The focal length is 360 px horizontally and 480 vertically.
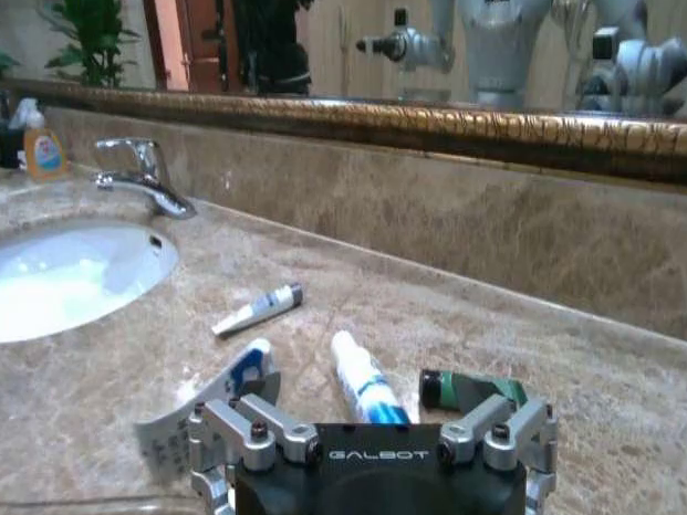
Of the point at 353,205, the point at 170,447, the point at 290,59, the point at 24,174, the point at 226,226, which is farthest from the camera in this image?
the point at 290,59

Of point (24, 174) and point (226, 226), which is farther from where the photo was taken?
point (24, 174)

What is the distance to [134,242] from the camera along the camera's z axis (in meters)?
0.76

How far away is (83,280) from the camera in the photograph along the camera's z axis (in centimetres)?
65.6

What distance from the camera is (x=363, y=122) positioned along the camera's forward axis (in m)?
0.54

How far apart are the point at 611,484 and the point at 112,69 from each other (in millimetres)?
1566

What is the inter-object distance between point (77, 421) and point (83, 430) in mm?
14

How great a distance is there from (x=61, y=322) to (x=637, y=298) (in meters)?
0.74

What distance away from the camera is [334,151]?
23.29 inches

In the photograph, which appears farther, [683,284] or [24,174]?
[24,174]

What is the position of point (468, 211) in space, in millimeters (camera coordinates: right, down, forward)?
(171, -47, 492)

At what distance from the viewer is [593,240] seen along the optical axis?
41.7 cm

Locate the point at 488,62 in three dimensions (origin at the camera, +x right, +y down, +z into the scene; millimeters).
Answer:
(459, -464, 1144)

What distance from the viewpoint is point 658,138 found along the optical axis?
1.171ft

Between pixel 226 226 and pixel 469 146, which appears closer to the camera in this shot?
pixel 469 146

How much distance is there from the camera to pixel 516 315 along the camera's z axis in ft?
1.46

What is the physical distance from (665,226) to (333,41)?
93.45 inches

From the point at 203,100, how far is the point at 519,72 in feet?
3.21

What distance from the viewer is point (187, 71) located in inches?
100.73

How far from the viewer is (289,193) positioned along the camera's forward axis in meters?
0.67

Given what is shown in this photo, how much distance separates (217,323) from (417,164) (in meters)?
0.32

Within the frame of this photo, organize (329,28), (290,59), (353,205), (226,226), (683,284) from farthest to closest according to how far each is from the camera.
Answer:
1. (329,28)
2. (290,59)
3. (226,226)
4. (353,205)
5. (683,284)

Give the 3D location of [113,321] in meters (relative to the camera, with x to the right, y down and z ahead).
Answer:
(-0.299, 0.062, 0.469)
